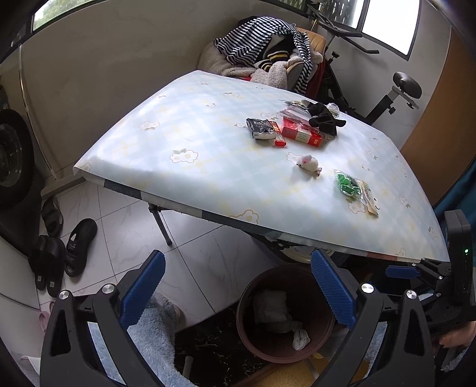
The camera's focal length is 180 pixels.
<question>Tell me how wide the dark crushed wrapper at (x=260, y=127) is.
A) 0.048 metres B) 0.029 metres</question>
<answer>A</answer>
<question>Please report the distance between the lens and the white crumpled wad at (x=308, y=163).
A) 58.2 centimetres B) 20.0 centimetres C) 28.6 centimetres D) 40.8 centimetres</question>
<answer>C</answer>
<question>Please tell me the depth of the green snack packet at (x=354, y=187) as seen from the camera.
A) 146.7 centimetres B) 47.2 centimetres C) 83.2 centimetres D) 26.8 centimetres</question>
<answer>D</answer>
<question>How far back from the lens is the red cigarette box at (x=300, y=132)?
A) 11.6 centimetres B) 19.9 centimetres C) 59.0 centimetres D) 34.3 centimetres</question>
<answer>D</answer>
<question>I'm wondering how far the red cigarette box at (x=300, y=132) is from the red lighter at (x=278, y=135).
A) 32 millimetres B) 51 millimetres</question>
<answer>B</answer>
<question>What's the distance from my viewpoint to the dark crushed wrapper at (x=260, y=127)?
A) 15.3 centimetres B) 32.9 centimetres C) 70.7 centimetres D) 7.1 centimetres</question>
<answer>B</answer>
